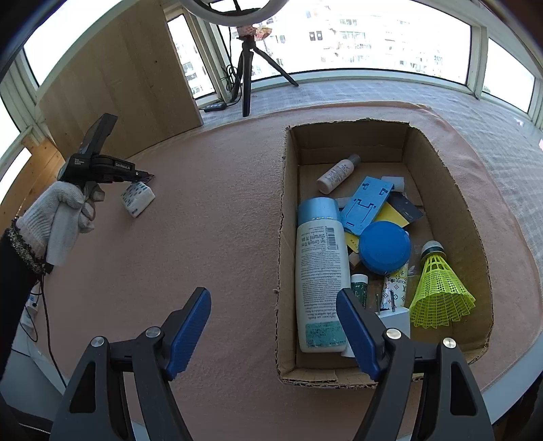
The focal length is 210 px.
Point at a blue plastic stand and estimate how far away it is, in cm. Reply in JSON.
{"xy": [367, 203], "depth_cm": 20.3}
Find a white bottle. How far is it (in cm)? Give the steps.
Location: (321, 271)
Edges: (295, 274), (350, 274)
Size in the image = 350 - 295 = 55 px
Physical size ~ 4.6 cm
Distance = focal length * physical size / size in the image = 210 * 4.6 / 55 = 17.6 cm
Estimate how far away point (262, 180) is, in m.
0.281
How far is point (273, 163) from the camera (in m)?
0.295
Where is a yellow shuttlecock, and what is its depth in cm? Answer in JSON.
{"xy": [439, 288], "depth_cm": 11.3}
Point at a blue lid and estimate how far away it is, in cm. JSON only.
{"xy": [385, 247], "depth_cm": 16.3}
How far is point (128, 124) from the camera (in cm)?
39.7
